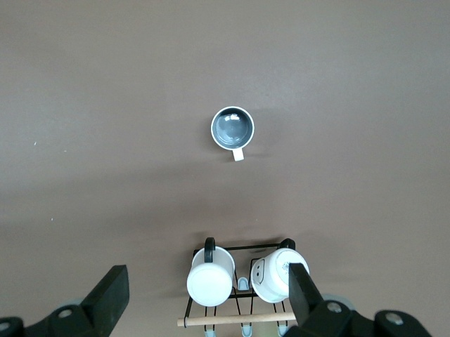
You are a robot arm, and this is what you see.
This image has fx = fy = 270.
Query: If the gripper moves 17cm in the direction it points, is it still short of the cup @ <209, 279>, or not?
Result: Yes.
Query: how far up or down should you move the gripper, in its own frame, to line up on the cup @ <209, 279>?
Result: Down by 18.0cm.
